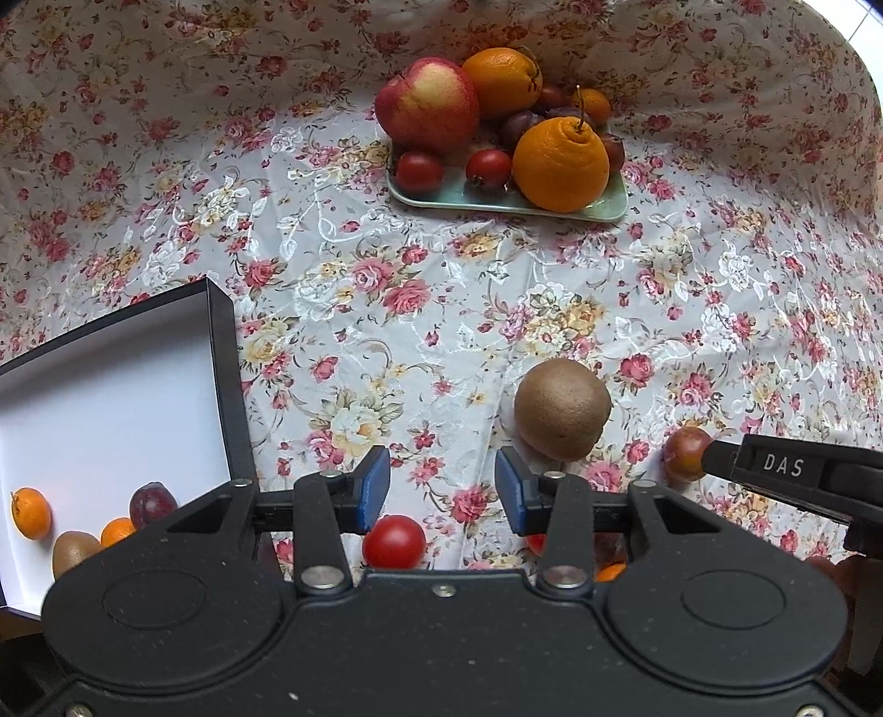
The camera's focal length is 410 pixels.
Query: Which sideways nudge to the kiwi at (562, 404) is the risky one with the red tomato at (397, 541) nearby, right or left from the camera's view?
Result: left
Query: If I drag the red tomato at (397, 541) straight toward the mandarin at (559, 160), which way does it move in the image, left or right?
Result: right
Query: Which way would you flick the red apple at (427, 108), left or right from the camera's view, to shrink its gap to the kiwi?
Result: right
